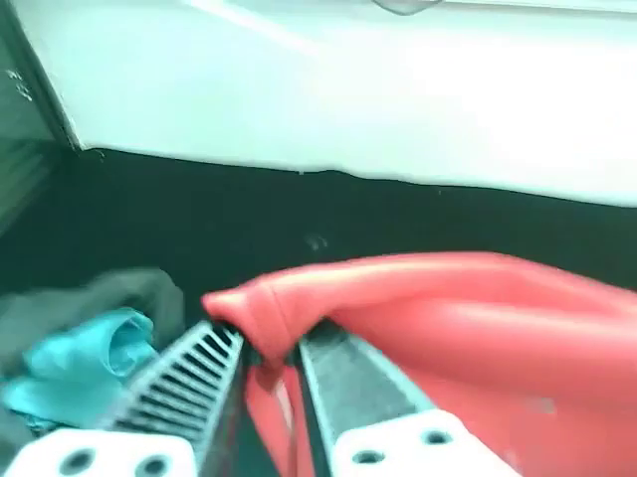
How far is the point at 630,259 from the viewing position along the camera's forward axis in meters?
0.472

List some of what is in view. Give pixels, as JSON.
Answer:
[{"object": "crumpled teal cloth", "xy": [85, 363]}, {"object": "grey cloth", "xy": [129, 293]}]

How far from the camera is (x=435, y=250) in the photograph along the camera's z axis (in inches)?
22.43

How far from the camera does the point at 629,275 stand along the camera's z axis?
45.8 cm
